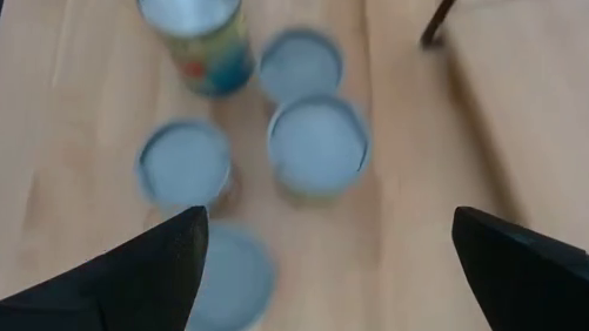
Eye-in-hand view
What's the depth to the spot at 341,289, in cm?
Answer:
29.2 centimetres
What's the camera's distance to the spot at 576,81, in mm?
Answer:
290 millimetres
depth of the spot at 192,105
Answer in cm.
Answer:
32.4 centimetres
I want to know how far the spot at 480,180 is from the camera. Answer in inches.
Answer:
12.4 inches
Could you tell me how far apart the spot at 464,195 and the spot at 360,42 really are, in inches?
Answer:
6.4 inches
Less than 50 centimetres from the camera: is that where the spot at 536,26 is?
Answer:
yes
